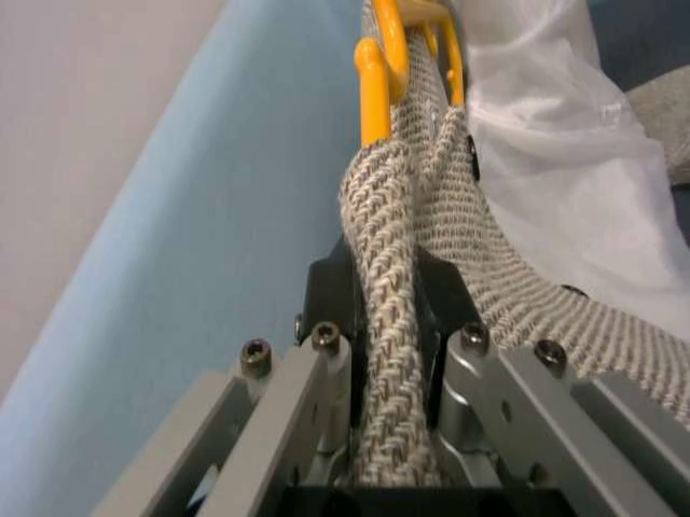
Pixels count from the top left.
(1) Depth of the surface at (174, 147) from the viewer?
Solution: Roughly 45.2 centimeters.
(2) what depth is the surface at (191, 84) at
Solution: Roughly 49.0 centimeters.
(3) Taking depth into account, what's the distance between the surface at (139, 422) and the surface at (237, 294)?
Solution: Roughly 16.0 centimeters.
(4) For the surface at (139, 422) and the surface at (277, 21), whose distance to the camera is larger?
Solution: The surface at (277, 21).
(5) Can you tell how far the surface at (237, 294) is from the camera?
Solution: Roughly 47.8 centimeters.
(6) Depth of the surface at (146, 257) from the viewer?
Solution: Roughly 40.5 centimeters.
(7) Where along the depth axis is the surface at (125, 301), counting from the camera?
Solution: Roughly 38.5 centimeters.
